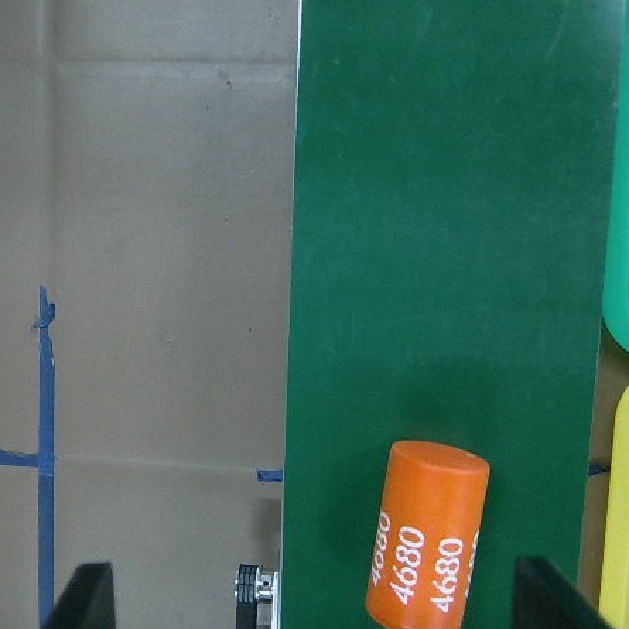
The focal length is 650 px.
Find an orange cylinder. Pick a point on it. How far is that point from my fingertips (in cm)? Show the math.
Where the fingertips would meet: at (311, 580), depth ≈ 16.0 cm
Orange cylinder: at (430, 519), depth ≈ 29.2 cm
Ahead = object depth - fingertip depth = 29.2 - 16.0 = 13.2 cm
Right of the fingertips ≈ 6.2 cm
Down from the fingertips ≈ 2.3 cm
Total distance = √(ahead² + right² + down²) = √(13.2² + 6.2² + 2.3²) = 14.8 cm
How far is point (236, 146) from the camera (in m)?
0.389
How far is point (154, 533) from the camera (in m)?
0.420
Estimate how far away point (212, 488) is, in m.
0.413
